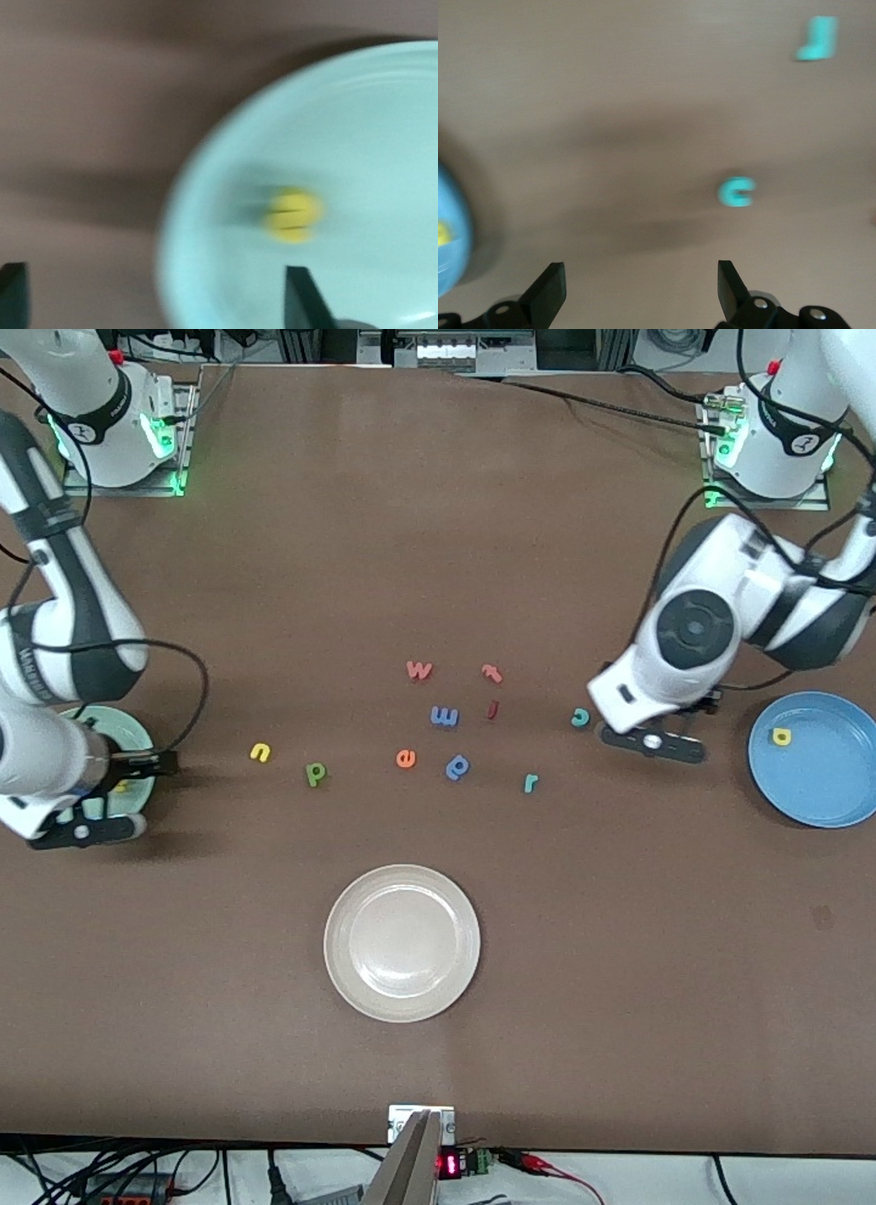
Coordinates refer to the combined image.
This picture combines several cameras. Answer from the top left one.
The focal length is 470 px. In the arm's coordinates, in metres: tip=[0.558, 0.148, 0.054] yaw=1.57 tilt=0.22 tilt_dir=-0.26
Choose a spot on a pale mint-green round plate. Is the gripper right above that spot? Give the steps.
Pale mint-green round plate: at (429, 123)
Going straight down, the gripper lands at: (170, 222)
Error right in the picture ≈ 0.108 m
Error up in the picture ≈ 0.041 m
Picture right, in the arm's axes = (cos(yaw), sin(yaw)) = (cos(1.57), sin(1.57)) = (0.001, 1.000)
Picture up, in the arm's axes = (-sin(yaw), cos(yaw)) = (-1.000, 0.001)
Move = error right × picture right + error up × picture up = 0.108 × (0.001, 1.000) + 0.041 × (-1.000, 0.001) = (-0.041, 0.108) m
Target = tip + move = (0.558, 0.148) + (-0.041, 0.108) = (0.517, 0.256) m
Distance to move = √((-0.041)² + 0.108²) = 0.116 m
Lined up (within 0.02 m)? 0.116 ≥ 0.02, so no
